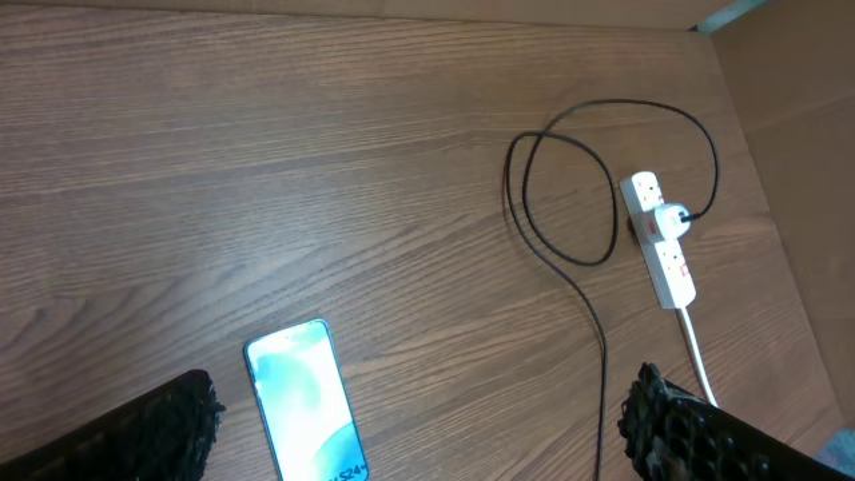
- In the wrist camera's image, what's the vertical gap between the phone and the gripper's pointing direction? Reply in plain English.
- Approximately 9.9 inches down.
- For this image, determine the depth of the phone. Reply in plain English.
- It's roughly 15.5 inches from the lens.
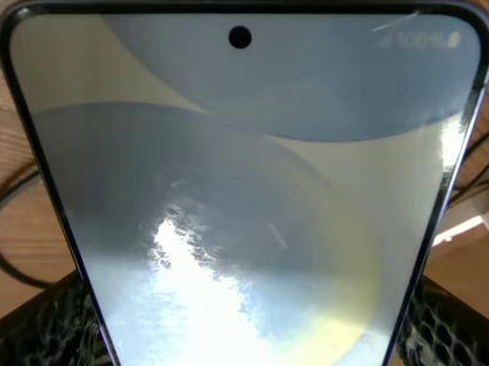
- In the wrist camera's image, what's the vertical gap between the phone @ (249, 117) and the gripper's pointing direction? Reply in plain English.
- Approximately 2.0 inches up.
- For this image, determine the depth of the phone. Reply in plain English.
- It's roughly 2.6 inches from the lens.
